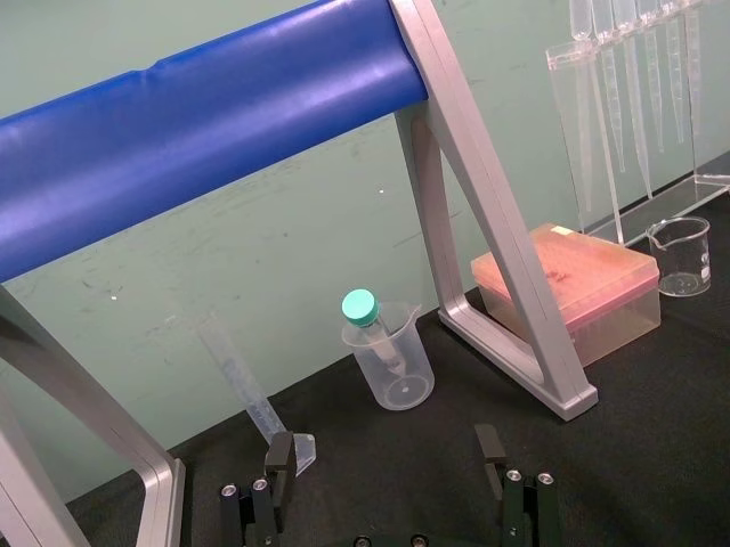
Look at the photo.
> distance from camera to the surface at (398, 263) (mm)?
approximately 718 millimetres
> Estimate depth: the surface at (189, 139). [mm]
approximately 241 millimetres
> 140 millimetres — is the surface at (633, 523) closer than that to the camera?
no
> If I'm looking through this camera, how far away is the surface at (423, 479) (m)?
approximately 0.284 metres
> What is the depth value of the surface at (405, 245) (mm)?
approximately 712 millimetres
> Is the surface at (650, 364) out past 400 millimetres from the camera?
no
